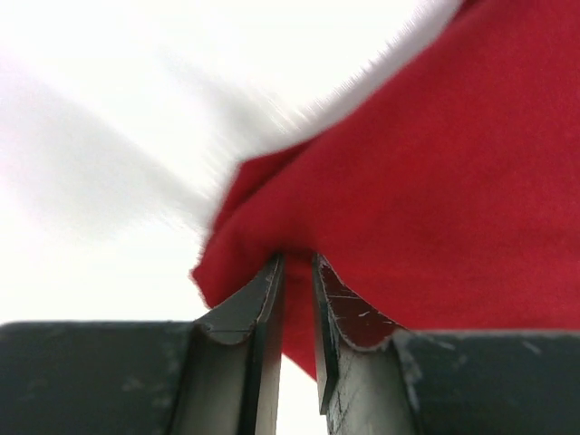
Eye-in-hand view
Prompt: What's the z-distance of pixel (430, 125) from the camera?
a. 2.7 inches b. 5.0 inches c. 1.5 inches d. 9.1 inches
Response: b.

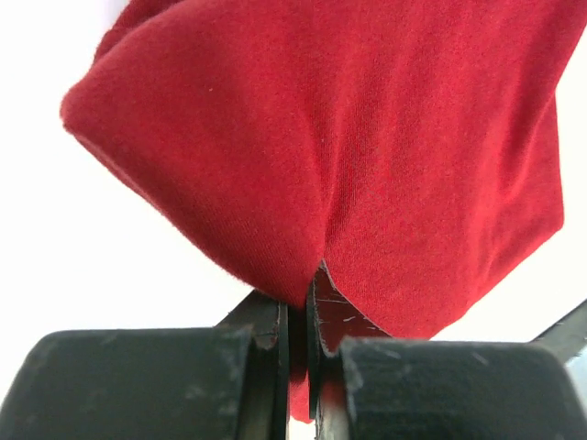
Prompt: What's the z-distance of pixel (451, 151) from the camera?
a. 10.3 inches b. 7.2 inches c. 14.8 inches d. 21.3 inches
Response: b.

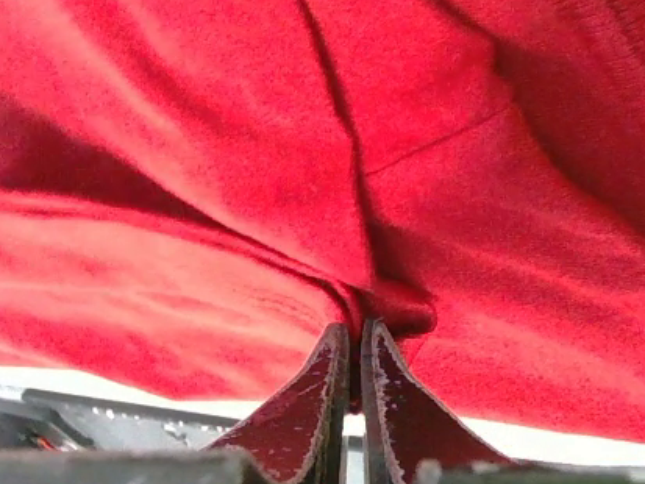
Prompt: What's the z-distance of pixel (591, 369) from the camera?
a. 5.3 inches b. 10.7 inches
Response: a.

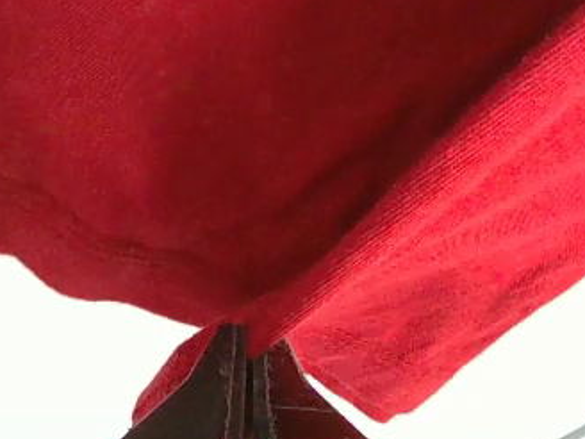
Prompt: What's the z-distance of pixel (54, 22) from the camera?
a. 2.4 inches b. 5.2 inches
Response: b.

